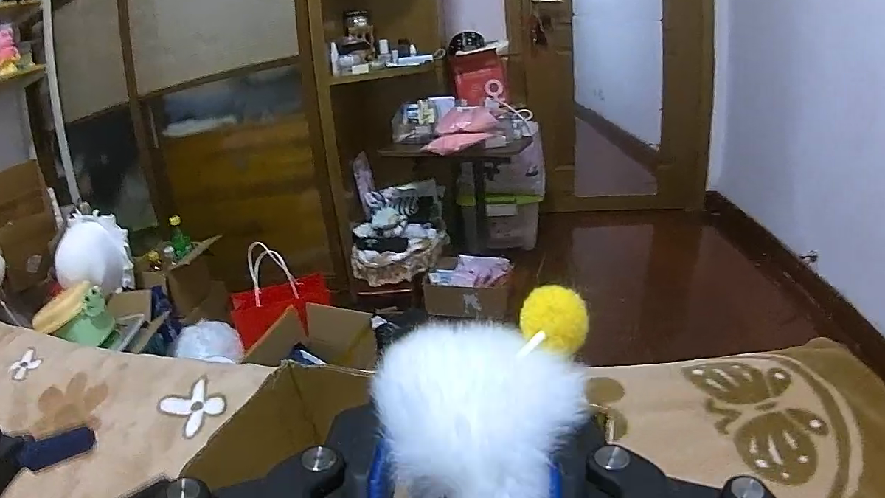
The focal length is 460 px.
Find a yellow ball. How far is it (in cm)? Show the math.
Position in the image: (554, 310)
Endpoints: (522, 304), (587, 330)
Apparent size = √((587 - 522)² + (330 - 304)²) = 70 px
Actual size ≈ 1.6 cm
Depth = focal length × actual size / apparent size = 460 × 1.6 / 70 = 10.5 cm
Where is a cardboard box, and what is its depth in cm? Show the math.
Position in the image: (443, 300)
Endpoints: (424, 300), (508, 297)
Apparent size = √((508 - 424)² + (300 - 297)²) = 84 px
Actual size ≈ 23.9 cm
Depth = focal length × actual size / apparent size = 460 × 23.9 / 84 = 130.9 cm
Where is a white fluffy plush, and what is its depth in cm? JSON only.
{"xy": [476, 420], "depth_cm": 8.5}
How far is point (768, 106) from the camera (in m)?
1.396
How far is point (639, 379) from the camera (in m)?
0.422
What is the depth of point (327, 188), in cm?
132.4
